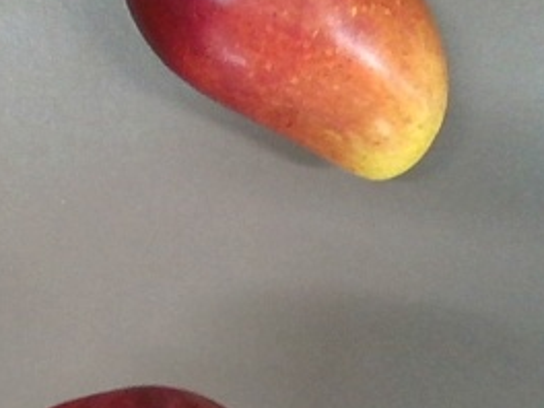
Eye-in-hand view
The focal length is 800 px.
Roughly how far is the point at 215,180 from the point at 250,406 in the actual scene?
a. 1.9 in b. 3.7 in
b

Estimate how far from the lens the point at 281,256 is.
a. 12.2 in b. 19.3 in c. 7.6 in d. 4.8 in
a

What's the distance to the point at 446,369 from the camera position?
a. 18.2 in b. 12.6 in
b

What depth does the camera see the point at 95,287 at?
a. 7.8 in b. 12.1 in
b

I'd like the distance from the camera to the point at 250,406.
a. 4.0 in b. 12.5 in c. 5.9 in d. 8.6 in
b

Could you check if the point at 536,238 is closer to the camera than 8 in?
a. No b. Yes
a

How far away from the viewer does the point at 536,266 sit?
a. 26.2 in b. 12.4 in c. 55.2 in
b

